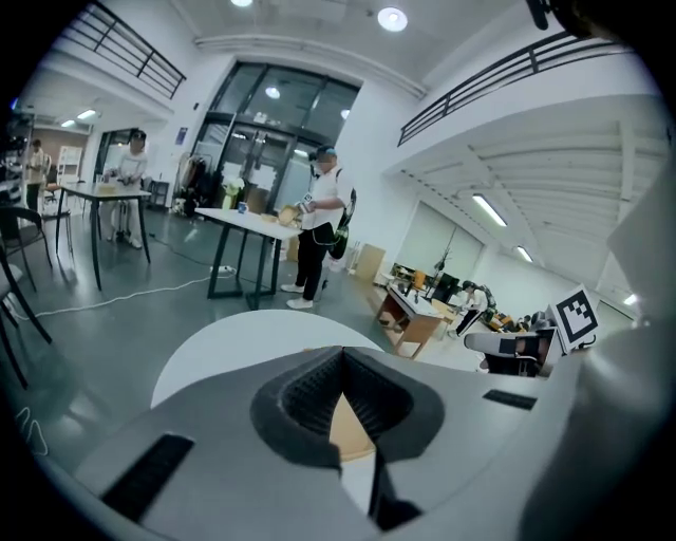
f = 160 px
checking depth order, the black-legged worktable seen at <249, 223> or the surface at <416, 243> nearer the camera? the black-legged worktable seen at <249, 223>
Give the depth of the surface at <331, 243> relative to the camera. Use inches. 59.1 inches
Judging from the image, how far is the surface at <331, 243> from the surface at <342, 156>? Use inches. 104.4 inches
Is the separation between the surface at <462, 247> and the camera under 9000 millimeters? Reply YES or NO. YES
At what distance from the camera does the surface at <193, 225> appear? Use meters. 2.512 meters
